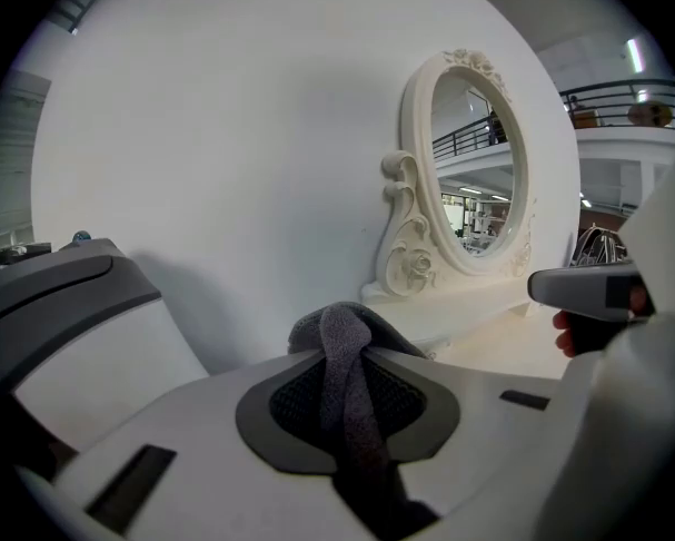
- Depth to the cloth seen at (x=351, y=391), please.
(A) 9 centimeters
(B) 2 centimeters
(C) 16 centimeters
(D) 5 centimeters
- A
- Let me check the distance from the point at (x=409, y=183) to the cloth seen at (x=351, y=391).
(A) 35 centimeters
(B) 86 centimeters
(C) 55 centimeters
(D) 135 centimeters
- A
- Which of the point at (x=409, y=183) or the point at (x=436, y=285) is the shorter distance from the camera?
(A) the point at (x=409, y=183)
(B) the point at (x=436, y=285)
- A
